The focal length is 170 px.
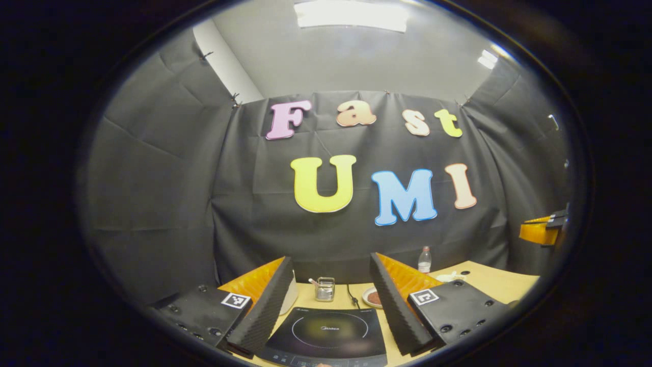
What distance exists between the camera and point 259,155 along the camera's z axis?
918mm

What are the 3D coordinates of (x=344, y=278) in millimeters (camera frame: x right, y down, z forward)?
(94, 543, 717)

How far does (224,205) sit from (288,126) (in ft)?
2.27

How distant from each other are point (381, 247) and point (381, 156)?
21.98 inches

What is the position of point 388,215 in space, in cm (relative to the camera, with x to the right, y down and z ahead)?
(31.9, 17.1, 77.7)

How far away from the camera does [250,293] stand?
0.07 m

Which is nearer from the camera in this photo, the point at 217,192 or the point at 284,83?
the point at 217,192

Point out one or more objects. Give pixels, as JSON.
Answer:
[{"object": "cooktop", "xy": [328, 336]}, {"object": "table", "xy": [502, 280]}]

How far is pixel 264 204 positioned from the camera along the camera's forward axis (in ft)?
2.68

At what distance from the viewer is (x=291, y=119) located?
3.298 feet

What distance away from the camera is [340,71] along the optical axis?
5.956ft

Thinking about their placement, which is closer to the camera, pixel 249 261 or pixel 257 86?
pixel 249 261

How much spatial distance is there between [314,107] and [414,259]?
4.152ft

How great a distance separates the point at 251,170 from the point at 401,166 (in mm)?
860

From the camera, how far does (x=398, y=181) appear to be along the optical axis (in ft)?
2.69

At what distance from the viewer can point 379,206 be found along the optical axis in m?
0.80

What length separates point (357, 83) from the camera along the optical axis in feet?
6.51
